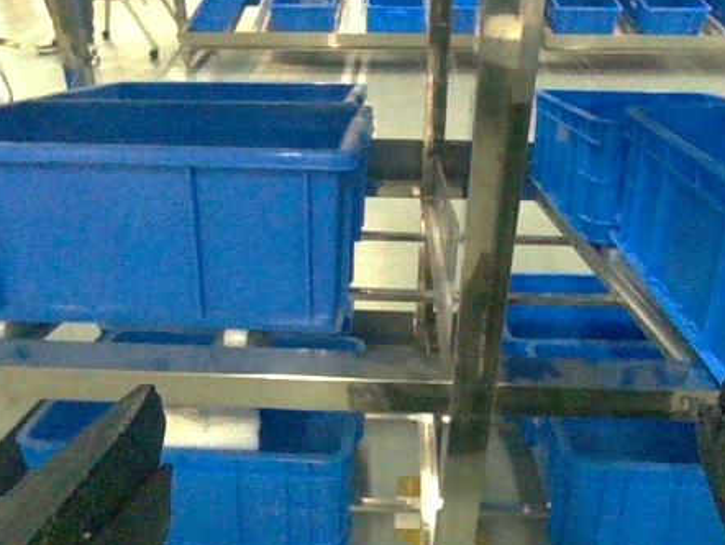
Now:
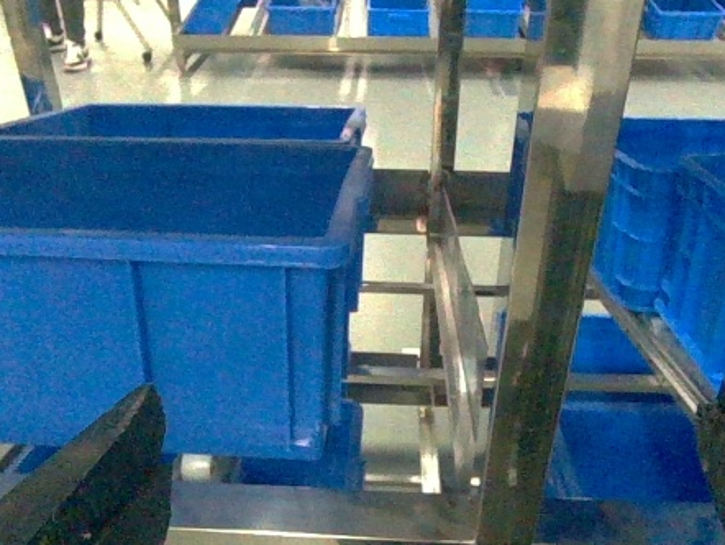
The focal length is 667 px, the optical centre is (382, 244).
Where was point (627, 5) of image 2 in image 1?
out of view
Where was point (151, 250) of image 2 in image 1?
[206, 158]
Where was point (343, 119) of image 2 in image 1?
[346, 91]
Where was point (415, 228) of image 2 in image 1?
[411, 193]
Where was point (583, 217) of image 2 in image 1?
[518, 109]
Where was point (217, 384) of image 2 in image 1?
[253, 268]
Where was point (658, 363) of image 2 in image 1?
[611, 280]
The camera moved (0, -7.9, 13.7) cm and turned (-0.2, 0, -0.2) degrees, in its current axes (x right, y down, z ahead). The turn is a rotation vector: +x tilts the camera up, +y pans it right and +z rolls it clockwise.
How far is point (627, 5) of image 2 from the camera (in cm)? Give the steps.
Match in image 1: out of view, so can't triangulate
Estimated depth ~ 25.5 cm
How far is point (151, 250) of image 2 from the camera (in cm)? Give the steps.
Match in image 1: (206, 158)
Lens distortion: small
Without the rotation = (206, 158) rotated by (0.2, 0, 0.2) degrees = (206, 155)
Shift in y = 155 - 250 = -95 px
Pixels from centre = 155 - 244 = -89 px
Depth = (focal length * move down - pixels from centre * move ahead) / shift = (667 * (-7.9) - (-89) * 13.7) / (-95) = (-5269.3 - (-1219.3)) / (-95) = -4050 / (-95) = 42.6 cm
